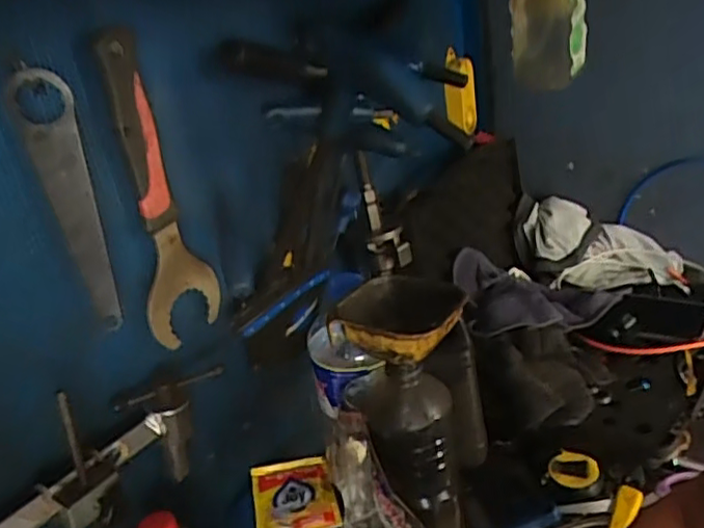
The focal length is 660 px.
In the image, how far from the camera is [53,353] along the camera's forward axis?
0.486m

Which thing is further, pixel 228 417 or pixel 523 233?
pixel 523 233

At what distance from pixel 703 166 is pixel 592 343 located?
11.52 inches

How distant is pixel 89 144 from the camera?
477mm

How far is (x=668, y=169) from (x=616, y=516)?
0.512 meters

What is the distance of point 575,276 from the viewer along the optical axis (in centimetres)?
96.9

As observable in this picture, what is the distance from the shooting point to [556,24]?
1.887 feet

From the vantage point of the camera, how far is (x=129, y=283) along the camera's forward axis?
0.517 meters

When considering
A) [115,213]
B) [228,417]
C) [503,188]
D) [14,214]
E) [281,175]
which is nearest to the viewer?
[14,214]

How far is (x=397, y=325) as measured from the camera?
54.6cm

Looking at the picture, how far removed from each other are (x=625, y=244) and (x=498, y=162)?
9.31 inches

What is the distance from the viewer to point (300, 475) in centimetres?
67.2

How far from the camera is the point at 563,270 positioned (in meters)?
0.970

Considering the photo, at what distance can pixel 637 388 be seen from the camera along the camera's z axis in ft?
2.509

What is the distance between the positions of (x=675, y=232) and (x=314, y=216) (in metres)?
0.594

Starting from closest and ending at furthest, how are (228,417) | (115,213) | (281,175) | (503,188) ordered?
1. (115,213)
2. (281,175)
3. (228,417)
4. (503,188)

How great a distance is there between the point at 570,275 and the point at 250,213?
0.553 m

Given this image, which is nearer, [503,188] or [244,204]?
[244,204]

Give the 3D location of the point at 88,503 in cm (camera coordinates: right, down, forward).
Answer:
(-18.4, 16.7, 45.8)

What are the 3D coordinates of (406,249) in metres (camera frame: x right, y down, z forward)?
(0.061, -0.016, 0.728)

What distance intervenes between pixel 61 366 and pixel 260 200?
0.718ft

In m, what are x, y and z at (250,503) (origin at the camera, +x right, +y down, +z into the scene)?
(-0.101, 0.239, 0.653)

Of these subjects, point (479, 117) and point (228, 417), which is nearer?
point (228, 417)
